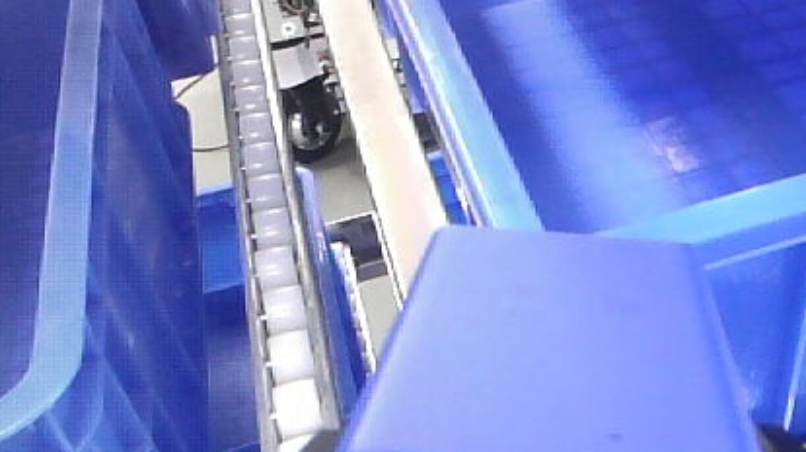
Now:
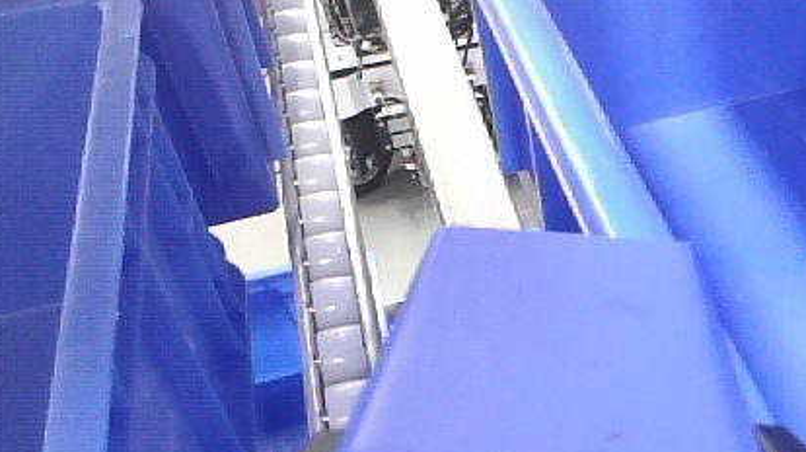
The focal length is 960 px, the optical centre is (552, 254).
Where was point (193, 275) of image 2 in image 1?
[147, 83]
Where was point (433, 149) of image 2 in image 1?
[331, 23]
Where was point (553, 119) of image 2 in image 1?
out of view
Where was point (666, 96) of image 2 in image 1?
out of view
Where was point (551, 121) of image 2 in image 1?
out of view
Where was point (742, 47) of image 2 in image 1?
out of view
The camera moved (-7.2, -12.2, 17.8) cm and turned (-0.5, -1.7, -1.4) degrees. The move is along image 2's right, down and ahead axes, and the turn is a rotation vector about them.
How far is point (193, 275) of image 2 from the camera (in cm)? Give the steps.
Same point in image 1: (147, 83)
Lens distortion: small
Without the rotation = (147, 83) rotated by (0.5, 1.7, 1.4) degrees = (184, 67)
Shift in y = 67 - 275 = -208 px
Pixels from centre = 67 - 254 = -187 px
Depth = (focal length * move down - pixels from centre * move ahead) / shift = (960 * (-12.2) - (-187) * 17.8) / (-208) = (-11712 - (-3328.6)) / (-208) = -8383.4 / (-208) = 40.3 cm
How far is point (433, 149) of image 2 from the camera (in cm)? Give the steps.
Same point in image 1: (331, 23)
Lens distortion: small
Without the rotation = (331, 23) rotated by (0.5, 1.7, 1.4) degrees = (366, 11)
Shift in y = 11 - 149 = -138 px
Pixels from centre = 11 - 254 = -243 px
Depth = (focal length * move down - pixels from centre * move ahead) / shift = (960 * (-12.2) - (-243) * 17.8) / (-138) = (-11712 - (-4325.4)) / (-138) = -7386.6 / (-138) = 53.5 cm
